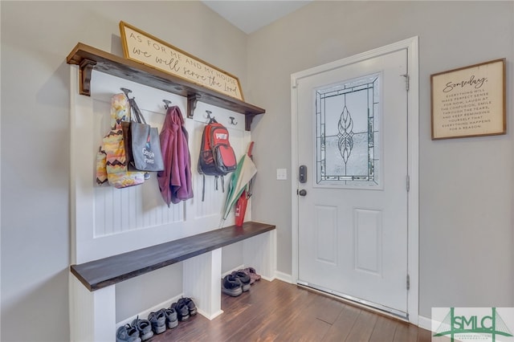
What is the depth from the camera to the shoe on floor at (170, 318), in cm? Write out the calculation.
Edge pixels: (168, 307), (172, 328)
Real size across the view ≈ 15.7 cm
Size in the image = √((172 − 168)² + (328 − 307)²) = 21 px
Focal length ≈ 230 px
Distance from the camera = focal length × real size ÷ size in the image = 230 × 15.7 ÷ 21 = 172.0 cm
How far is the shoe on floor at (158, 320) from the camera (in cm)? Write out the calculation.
Edge pixels: (154, 311), (161, 333)
Real size across the view ≈ 16.4 cm
Size in the image = √((161 − 154)² + (333 − 311)²) = 23 px
Distance from the camera = focal length × real size ÷ size in the image = 230 × 16.4 ÷ 23 = 164.0 cm
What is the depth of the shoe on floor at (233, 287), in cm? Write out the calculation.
Edge pixels: (232, 274), (232, 296)
Real size across the view ≈ 20.2 cm
Size in the image = 296 − 274 = 22 px
Distance from the camera = focal length × real size ÷ size in the image = 230 × 20.2 ÷ 22 = 211.2 cm
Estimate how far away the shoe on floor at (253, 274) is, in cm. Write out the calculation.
Edge pixels: (247, 267), (257, 281)
Real size across the view ≈ 18.3 cm
Size in the image = √((257 − 247)² + (281 − 267)²) = 17 px
Distance from the camera = focal length × real size ÷ size in the image = 230 × 18.3 ÷ 17 = 247.6 cm
